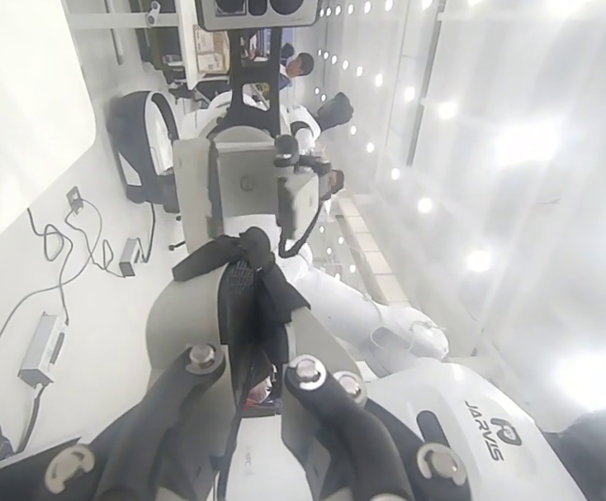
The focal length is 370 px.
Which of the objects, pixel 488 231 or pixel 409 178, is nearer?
pixel 488 231

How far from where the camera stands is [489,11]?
4.701 meters

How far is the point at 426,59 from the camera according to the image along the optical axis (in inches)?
225.17

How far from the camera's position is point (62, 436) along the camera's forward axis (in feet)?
4.860

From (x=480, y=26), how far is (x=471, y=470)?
5593 mm

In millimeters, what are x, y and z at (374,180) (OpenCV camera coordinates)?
(1215, -1211, 6861)

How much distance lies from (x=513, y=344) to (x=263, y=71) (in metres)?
4.867

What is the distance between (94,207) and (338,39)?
6.245 meters

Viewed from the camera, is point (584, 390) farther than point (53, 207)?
Yes

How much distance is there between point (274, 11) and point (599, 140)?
13.986 ft

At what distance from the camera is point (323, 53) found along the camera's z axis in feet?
22.553

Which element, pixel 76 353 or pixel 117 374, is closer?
pixel 76 353

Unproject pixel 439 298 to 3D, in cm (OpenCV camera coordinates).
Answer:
(189.4, 71.6, 543.3)

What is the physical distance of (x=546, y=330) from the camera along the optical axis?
13.104 feet

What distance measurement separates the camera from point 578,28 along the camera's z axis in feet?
12.246

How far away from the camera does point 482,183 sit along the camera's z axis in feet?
15.637

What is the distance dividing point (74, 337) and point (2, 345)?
480 mm

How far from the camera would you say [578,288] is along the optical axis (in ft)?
12.097

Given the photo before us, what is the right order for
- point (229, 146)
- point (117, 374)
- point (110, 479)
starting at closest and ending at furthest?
1. point (110, 479)
2. point (229, 146)
3. point (117, 374)

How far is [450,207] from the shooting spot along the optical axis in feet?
17.428

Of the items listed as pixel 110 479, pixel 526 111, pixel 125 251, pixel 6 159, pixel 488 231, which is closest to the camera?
pixel 110 479

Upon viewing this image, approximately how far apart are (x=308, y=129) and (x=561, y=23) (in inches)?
121.00

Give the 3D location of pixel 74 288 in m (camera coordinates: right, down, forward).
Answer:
(-1.121, 0.190, 1.671)
